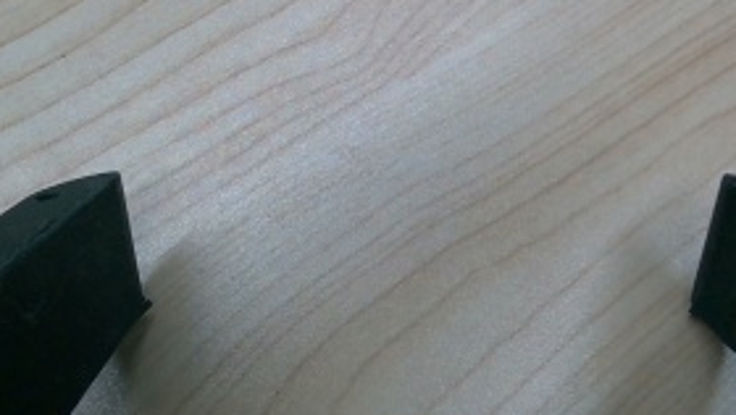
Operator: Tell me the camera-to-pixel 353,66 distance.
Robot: 113 mm
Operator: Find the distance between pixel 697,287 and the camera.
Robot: 94 mm
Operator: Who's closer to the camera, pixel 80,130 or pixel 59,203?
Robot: pixel 59,203
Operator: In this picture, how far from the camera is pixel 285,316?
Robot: 95 mm
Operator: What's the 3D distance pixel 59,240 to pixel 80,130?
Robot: 47 mm
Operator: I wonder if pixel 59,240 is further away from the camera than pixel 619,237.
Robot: nope
